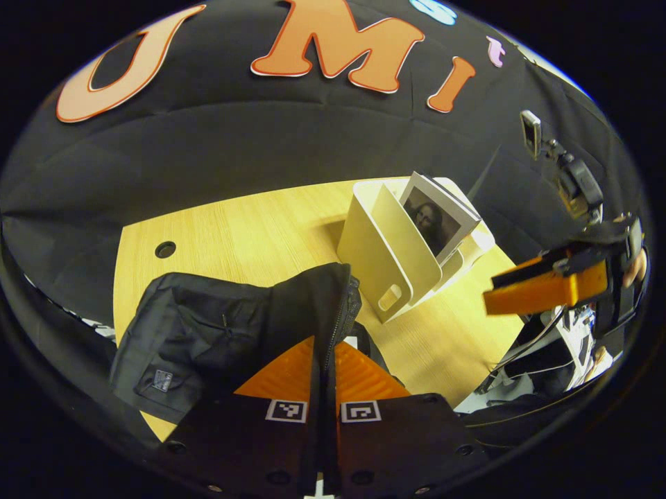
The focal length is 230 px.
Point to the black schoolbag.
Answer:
[201, 332]

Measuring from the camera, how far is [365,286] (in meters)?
0.438

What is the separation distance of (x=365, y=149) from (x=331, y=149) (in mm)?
117

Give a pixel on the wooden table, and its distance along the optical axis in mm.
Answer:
[263,222], 522 mm

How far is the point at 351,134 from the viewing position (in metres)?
0.524

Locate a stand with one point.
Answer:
[393, 245]

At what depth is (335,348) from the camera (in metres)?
0.122

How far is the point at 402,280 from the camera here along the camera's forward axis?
0.329 meters

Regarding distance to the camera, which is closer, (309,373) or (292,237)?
(309,373)

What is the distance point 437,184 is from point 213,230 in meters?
0.498

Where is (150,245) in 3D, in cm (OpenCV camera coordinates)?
(-43.5, -1.3, 40.1)

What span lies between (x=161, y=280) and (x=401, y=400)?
40.4 centimetres

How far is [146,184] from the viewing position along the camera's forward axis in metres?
0.356

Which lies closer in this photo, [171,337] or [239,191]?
[171,337]

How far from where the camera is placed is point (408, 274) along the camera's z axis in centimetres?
42.1

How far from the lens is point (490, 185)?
90.2 cm

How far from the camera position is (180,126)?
0.968ft

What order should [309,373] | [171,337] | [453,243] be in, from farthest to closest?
[453,243]
[171,337]
[309,373]

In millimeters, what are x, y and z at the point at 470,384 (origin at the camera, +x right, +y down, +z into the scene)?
(318, 340, 335)

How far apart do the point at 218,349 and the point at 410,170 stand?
0.840 metres
